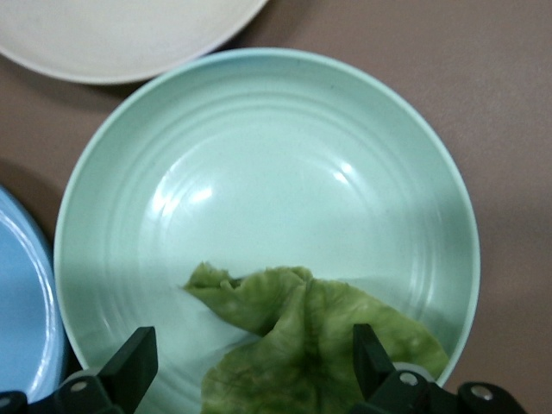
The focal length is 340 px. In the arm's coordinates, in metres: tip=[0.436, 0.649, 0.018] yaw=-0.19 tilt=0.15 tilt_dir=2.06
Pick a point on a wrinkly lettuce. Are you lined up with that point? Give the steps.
Wrinkly lettuce: at (310, 345)
Going straight down, the gripper lands at: (256, 329)
Error right in the image ~ 0.027 m
Error up in the image ~ -0.003 m
Image right, in the arm's axes = (cos(yaw), sin(yaw)) = (cos(-0.19), sin(-0.19)) = (0.982, -0.189)
Image up, in the arm's axes = (-sin(yaw), cos(yaw)) = (0.189, 0.982)
Move = error right * image right + error up * image up = 0.027 * (0.982, -0.189) + (-0.003) * (0.189, 0.982) = (0.026, -0.008) m
Target = tip + move = (0.436, 0.649) + (0.026, -0.008) = (0.462, 0.641) m
Length of the move = sqrt(0.026**2 + (-0.008)**2) = 0.027 m
Lined up (within 0.02 m)? 0.027 >= 0.02, so no
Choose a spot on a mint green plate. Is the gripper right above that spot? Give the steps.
Mint green plate: at (259, 154)
Going straight down, the gripper lands at: (256, 329)
Error right in the image ~ 0.002 m
Error up in the image ~ 0.087 m
Image right, in the arm's axes = (cos(yaw), sin(yaw)) = (cos(-0.19), sin(-0.19)) = (0.982, -0.189)
Image up, in the arm's axes = (-sin(yaw), cos(yaw)) = (0.189, 0.982)
Move = error right * image right + error up * image up = 0.002 * (0.982, -0.189) + 0.087 * (0.189, 0.982) = (0.018, 0.085) m
Target = tip + move = (0.436, 0.649) + (0.018, 0.085) = (0.454, 0.734) m
Length of the move = sqrt(0.018**2 + 0.085**2) = 0.087 m
Lined up (within 0.02 m)? 0.087 >= 0.02, so no
